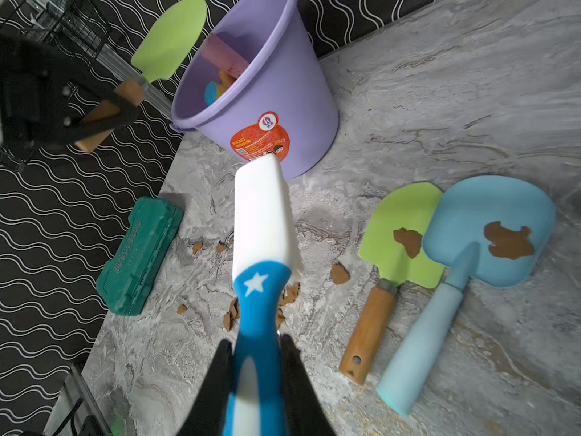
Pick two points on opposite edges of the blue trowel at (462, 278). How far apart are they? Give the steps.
Real size ≈ 20.5 cm
Edges: (392, 408), (517, 179)
Size in the image = sqrt((517 - 392)^2 + (408 - 179)^2) = 261 px
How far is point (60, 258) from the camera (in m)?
0.61
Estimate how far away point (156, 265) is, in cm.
53.2
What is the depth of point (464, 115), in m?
0.27
